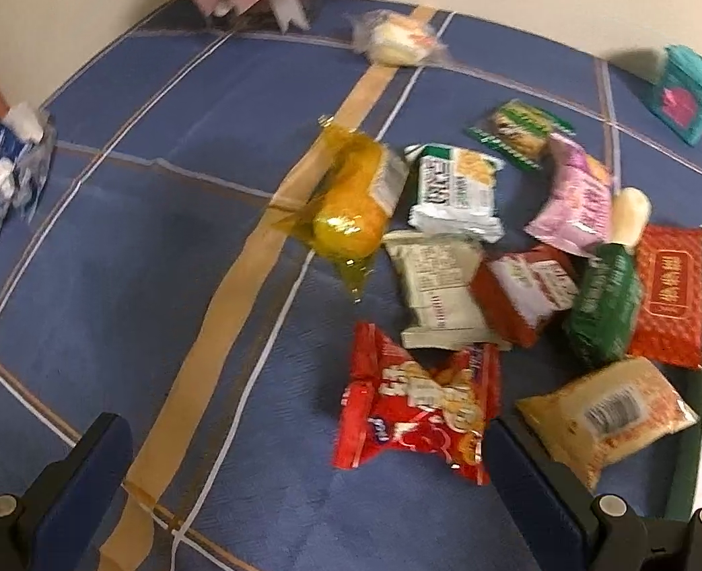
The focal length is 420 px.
Operator: Do you think point (x=356, y=457) or point (x=550, y=240) is closer to the camera?
Robot: point (x=356, y=457)
Operator: From the camera's point of view, is point (x=303, y=347) or point (x=451, y=34) farther away?
Robot: point (x=451, y=34)
Operator: How far off is point (x=67, y=343) from whoever took this picture? [inches] Leave out the unit.
Robot: 9.1
